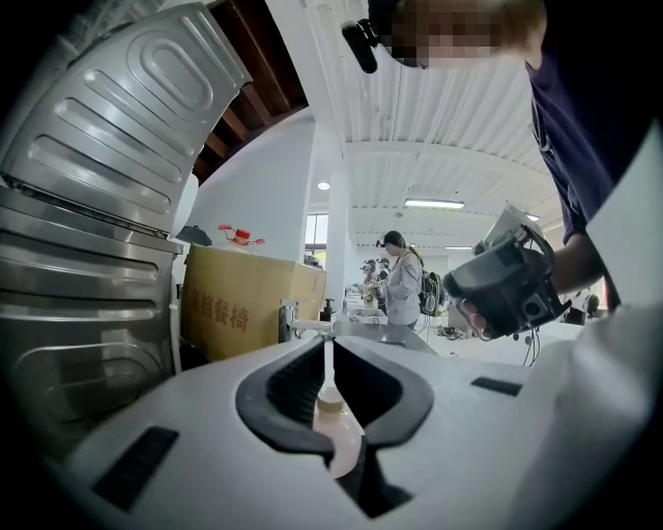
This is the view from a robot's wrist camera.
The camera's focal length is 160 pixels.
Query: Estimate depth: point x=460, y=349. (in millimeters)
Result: 2230 mm
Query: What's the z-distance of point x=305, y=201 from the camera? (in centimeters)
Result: 116.7 cm
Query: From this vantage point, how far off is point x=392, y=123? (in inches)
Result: 55.9 in
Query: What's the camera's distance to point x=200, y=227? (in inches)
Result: 54.1 in
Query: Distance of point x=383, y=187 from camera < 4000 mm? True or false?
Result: True
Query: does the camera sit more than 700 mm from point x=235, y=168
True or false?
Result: True
